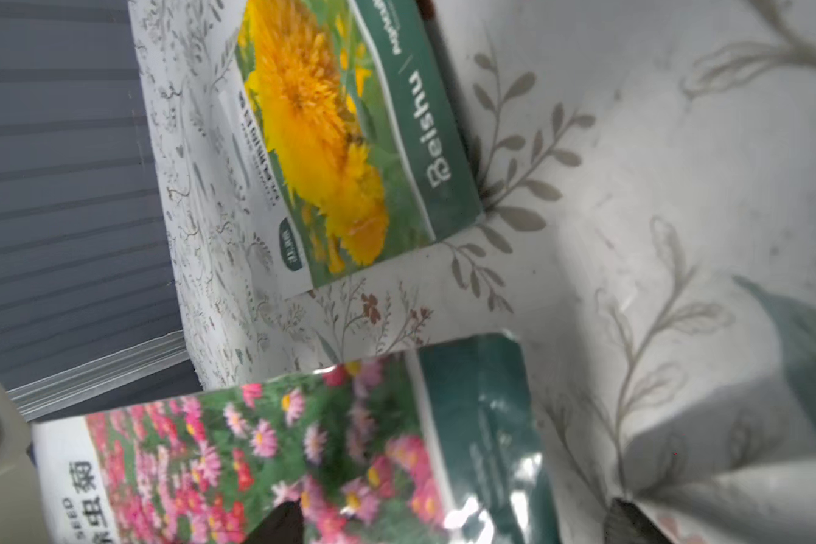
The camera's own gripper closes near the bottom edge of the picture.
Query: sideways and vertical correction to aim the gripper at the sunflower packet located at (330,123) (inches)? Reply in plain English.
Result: Lining up the fingers on the sunflower packet located at (330,123) means moving them 1.9 inches left and 2.8 inches up.
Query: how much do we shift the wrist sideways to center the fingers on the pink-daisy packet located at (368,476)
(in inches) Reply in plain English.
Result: The lateral offset of the pink-daisy packet located at (368,476) from the gripper fingertips is 1.0 inches left.
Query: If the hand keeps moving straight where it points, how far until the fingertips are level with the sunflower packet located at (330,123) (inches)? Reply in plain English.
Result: Along where the gripper points, the separation between its tips and the sunflower packet located at (330,123) is 3.8 inches.
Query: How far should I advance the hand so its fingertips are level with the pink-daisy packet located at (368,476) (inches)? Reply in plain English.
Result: The approach depth from the fingertips to the pink-daisy packet located at (368,476) is about 0.8 inches.
